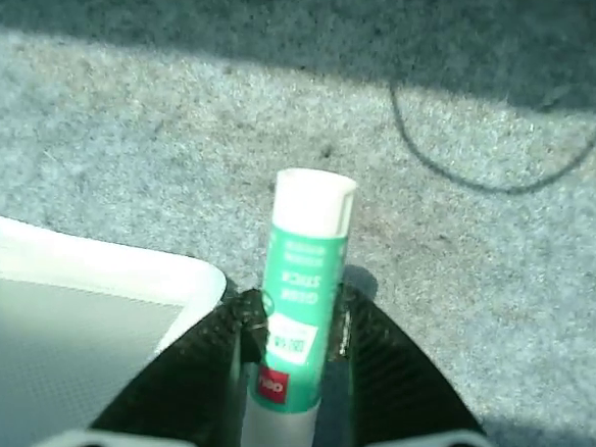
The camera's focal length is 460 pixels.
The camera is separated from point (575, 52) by 188mm.
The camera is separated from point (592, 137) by 188mm.
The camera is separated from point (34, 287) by 213mm.
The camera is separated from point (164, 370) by 94mm.
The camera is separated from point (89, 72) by 211mm.
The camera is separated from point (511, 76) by 191mm.
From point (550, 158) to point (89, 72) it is 205mm.
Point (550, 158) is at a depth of 190mm.
